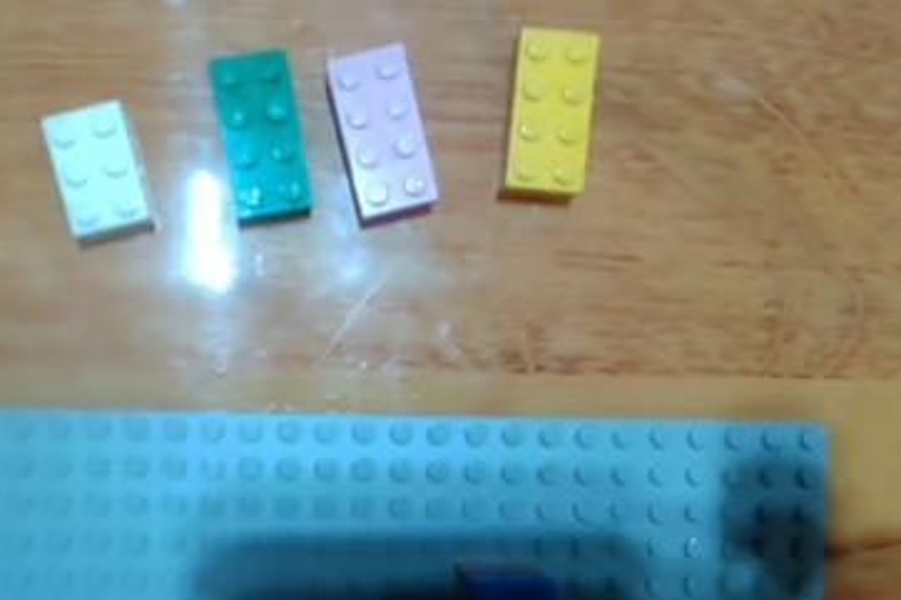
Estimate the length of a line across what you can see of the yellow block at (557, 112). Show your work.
Actual size ≈ 1.6 cm
Opposite edges: (514, 108), (590, 116)
Size in the image = sqrt((590 - 514)^2 + (116 - 108)^2) = 76 px
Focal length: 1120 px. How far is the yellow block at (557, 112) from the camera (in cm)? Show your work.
Distance = focal length * actual size / size in the image = 1120 * 1.6 / 76 = 23.6 cm
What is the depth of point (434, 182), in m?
0.23
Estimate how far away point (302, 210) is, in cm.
23.4
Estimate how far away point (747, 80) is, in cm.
24.3
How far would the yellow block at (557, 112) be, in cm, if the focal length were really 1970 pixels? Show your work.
Distance = focal length * actual size / size in the image = 1970 * 1.6 / 76 = 41.5 cm
